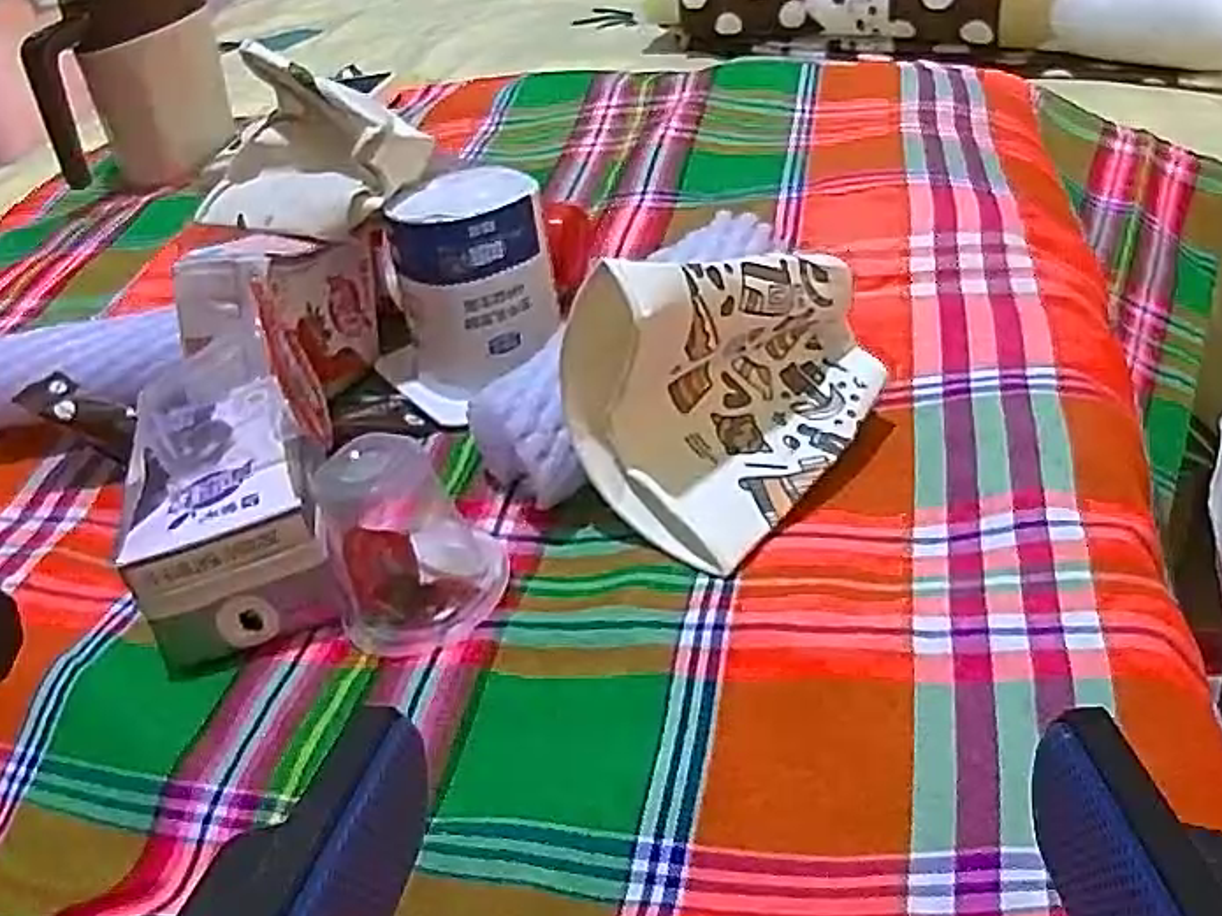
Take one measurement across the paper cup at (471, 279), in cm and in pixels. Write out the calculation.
Physical size ≈ 4.6 cm
Edges: (401, 295), (549, 262)
Size in the image = √((549 − 401)² + (295 − 262)²) = 152 px
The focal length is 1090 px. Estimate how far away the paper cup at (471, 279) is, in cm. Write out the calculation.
Depth = focal length × physical size ÷ size in the image = 1090 × 4.6 ÷ 152 = 33.0 cm
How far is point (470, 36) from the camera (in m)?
1.020
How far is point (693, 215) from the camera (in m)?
0.420
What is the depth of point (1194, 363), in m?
0.522
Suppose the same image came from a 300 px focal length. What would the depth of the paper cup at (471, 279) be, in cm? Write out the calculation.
Depth = focal length × physical size ÷ size in the image = 300 × 4.6 ÷ 152 = 9.1 cm
